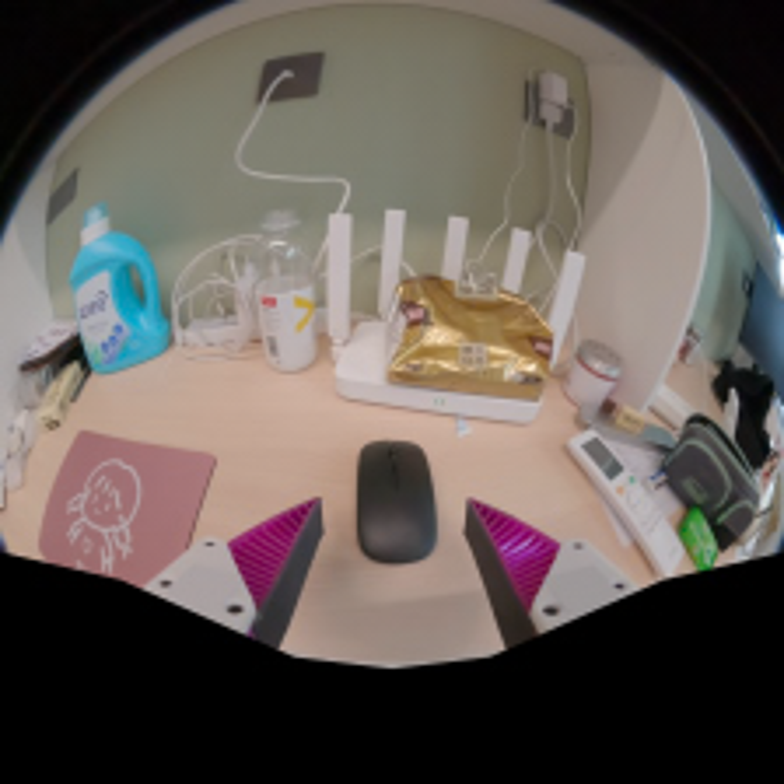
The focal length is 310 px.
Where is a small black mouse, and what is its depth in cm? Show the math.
Location: (397, 505)
Edge pixels: (358, 502), (432, 502)
Size in pixels = 432 - 358 = 74 px
True size ≈ 5.2 cm
Distance from the camera = focal length * true size / size in pixels = 310 * 5.2 / 74 = 21.8 cm
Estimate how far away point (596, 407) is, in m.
0.32
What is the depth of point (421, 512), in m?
0.20
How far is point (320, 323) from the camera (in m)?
0.40
